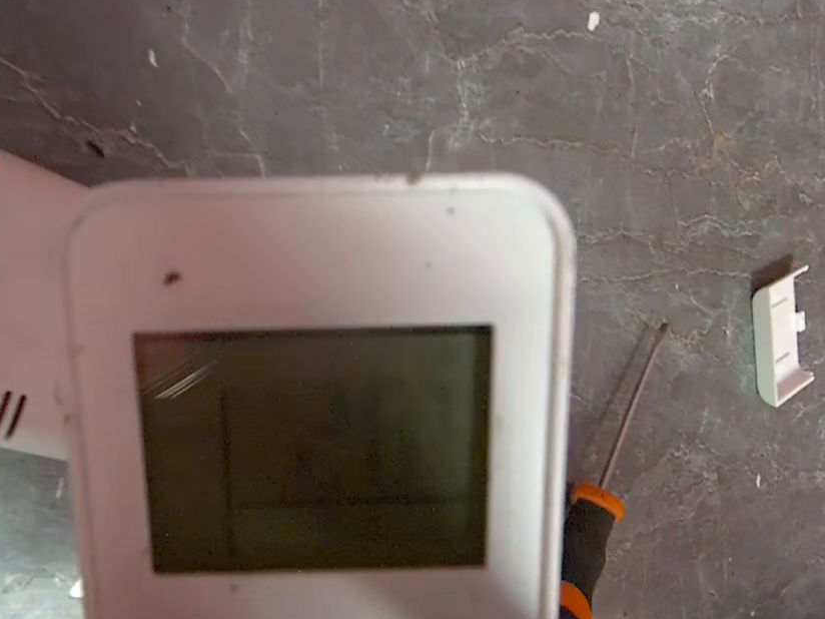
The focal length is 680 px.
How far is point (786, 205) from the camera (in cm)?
33.5
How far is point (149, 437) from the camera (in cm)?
7.2
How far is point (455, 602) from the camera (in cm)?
7.6
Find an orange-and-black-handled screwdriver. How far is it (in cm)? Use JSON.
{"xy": [592, 514], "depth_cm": 24.7}
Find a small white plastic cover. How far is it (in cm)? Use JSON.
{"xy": [779, 322], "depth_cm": 33.1}
